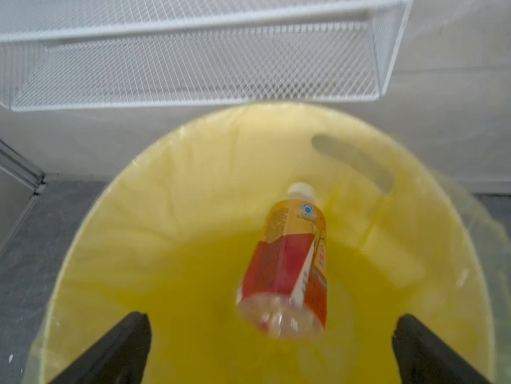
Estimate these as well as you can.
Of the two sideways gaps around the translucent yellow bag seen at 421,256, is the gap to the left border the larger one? yes
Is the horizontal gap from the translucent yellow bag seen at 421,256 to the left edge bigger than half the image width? yes
